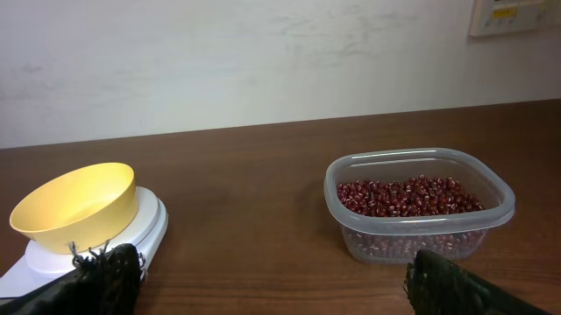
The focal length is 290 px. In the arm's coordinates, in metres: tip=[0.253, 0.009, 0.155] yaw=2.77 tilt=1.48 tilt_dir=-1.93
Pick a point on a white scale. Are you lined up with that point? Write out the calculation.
White scale: at (44, 265)
Spot straight below the gripper: below the image
Offset right in the image ≈ -0.258 m
Offset up in the image ≈ 0.129 m
Image right, in the arm's axes = (cos(yaw), sin(yaw)) = (cos(2.77), sin(2.77)) = (-0.932, 0.363)
Image up, in the arm's axes = (-sin(yaw), cos(yaw)) = (-0.363, -0.932)
Move = offset right × image right + offset up × image up = -0.258 × (-0.932, 0.363) + 0.129 × (-0.363, -0.932) = (0.194, -0.214) m
New position = tip + move = (0.253, 0.009) + (0.194, -0.214) = (0.447, -0.205) m
Distance to move = √(0.194² + (-0.214)²) = 0.289 m
Lined up (within 0.02 m)? 0.289 ≥ 0.02, so no
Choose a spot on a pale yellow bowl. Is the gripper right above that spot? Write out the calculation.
Pale yellow bowl: at (59, 209)
Spot straight below the gripper: below the image
Offset right in the image ≈ -0.279 m
Offset up in the image ≈ 0.195 m
Image right, in the arm's axes = (cos(yaw), sin(yaw)) = (cos(2.77), sin(2.77)) = (-0.932, 0.363)
Image up, in the arm's axes = (-sin(yaw), cos(yaw)) = (-0.363, -0.932)
Move = offset right × image right + offset up × image up = -0.279 × (-0.932, 0.363) + 0.195 × (-0.363, -0.932) = (0.189, -0.283) m
New position = tip + move = (0.253, 0.009) + (0.189, -0.283) = (0.442, -0.274) m
Distance to move = √(0.189² + (-0.283)²) = 0.340 m
Lined up (within 0.02 m)? 0.340 ≥ 0.02, so no
